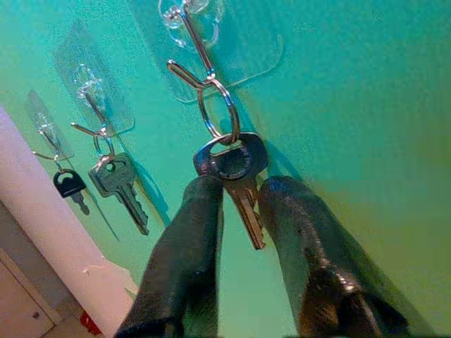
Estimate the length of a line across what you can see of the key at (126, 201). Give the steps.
Actual span ≈ 5.3 cm
Edge pixels: (104, 156), (143, 234)
Apparent span = √((143 − 104)² + (234 − 156)²) = 87 px
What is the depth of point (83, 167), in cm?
22.3
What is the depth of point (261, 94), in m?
0.092
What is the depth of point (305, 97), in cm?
8.4
